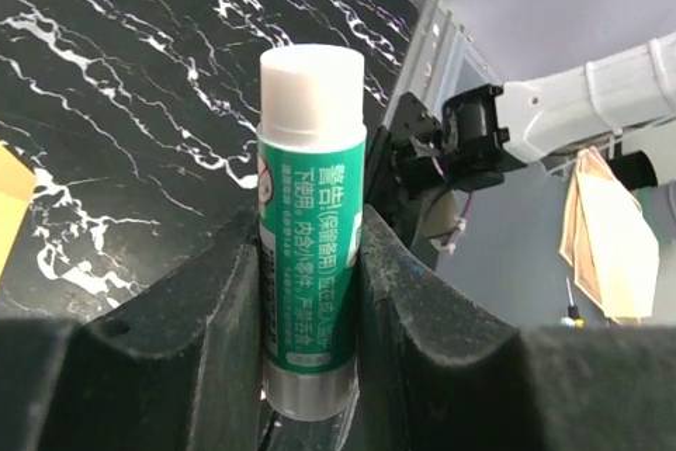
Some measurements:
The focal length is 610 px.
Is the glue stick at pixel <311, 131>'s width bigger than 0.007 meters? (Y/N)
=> Y.
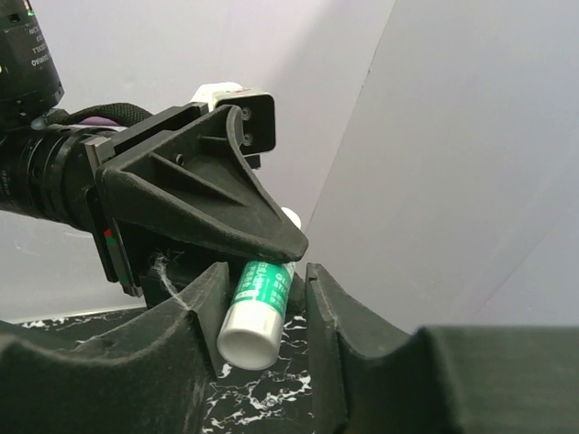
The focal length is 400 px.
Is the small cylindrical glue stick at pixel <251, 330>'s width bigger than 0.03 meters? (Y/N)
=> N.
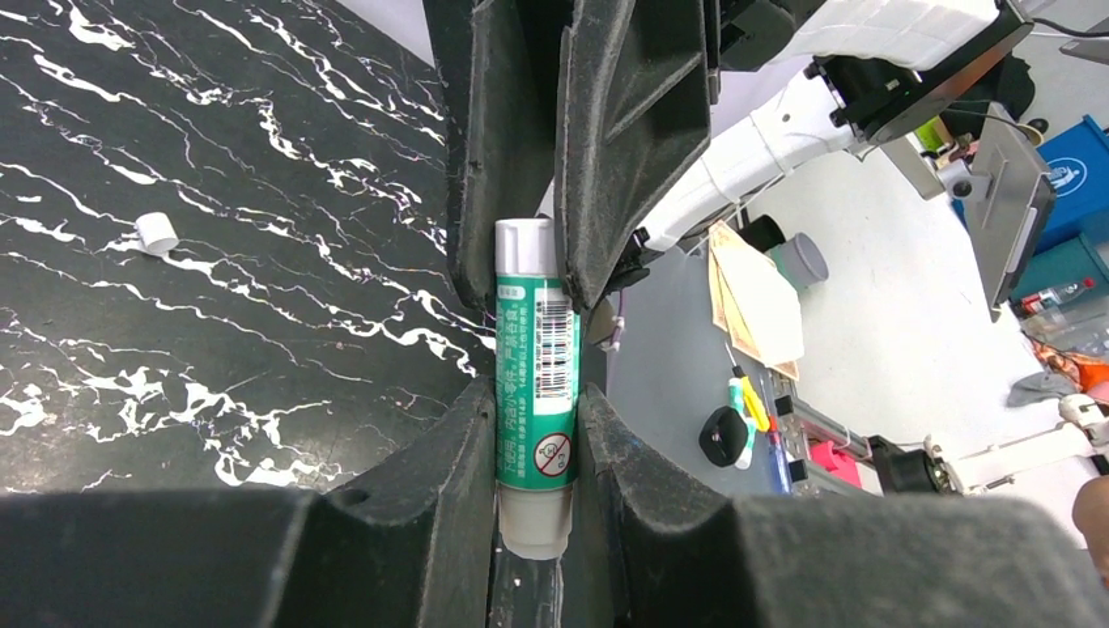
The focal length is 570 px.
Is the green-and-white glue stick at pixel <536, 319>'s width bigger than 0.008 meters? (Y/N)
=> Y.
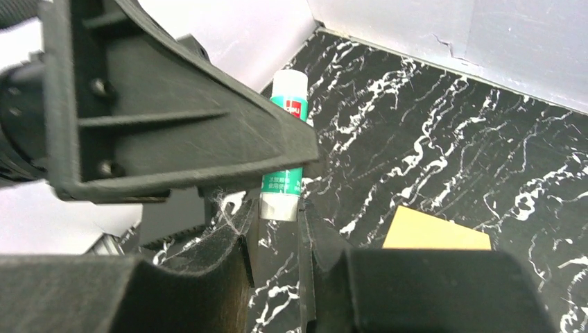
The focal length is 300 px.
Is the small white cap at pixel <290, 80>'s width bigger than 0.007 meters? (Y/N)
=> Y.
